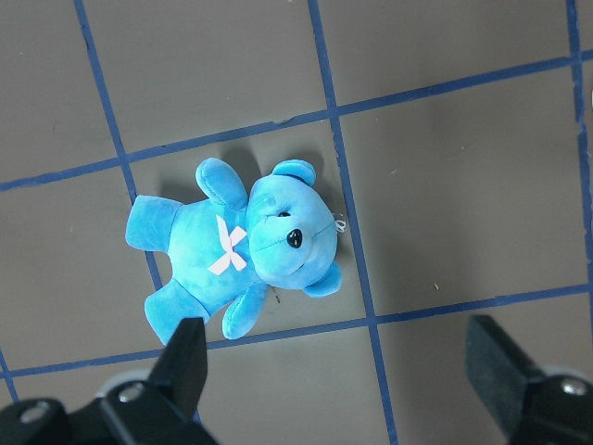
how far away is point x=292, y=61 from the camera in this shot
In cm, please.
Around 44 centimeters
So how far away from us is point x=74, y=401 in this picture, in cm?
Around 53 centimeters
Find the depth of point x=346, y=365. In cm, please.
Around 49 centimeters
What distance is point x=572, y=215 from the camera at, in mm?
Around 438 millimeters
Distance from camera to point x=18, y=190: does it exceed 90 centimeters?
No
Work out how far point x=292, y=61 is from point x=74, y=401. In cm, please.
Around 48 centimeters
